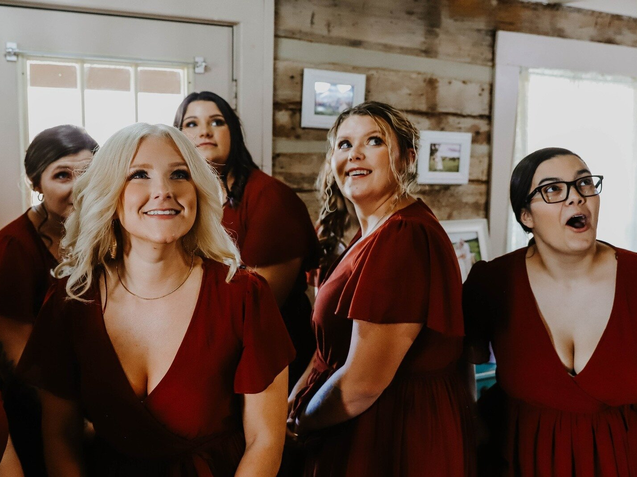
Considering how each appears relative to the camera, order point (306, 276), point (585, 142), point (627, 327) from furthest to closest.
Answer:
point (585, 142), point (306, 276), point (627, 327)

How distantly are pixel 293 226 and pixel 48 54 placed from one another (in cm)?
116

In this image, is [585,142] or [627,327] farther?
[585,142]

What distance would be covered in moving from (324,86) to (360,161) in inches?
43.6

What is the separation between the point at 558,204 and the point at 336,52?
1.52m

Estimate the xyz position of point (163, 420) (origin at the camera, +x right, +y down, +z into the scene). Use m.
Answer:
(-0.34, 0.40, 1.25)

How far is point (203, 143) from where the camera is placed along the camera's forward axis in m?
2.10

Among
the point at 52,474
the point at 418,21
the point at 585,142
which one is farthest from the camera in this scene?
the point at 585,142

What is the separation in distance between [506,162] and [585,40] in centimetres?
91

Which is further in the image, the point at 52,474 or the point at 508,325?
the point at 508,325

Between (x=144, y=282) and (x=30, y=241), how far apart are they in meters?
0.58

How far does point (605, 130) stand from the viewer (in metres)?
3.63

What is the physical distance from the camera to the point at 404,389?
159 cm

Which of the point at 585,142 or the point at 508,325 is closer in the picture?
the point at 508,325

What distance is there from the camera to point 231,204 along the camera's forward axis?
2.10 metres

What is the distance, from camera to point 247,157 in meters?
2.17

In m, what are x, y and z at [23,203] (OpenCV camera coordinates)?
(-1.15, -0.14, 2.22)

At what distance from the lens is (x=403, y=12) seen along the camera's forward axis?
115 inches

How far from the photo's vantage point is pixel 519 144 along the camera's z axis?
330 cm

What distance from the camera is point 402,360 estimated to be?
1594 millimetres

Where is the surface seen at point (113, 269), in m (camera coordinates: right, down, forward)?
(-0.49, 0.07, 1.36)

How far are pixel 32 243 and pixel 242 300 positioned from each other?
0.77 metres

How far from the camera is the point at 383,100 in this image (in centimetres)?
291
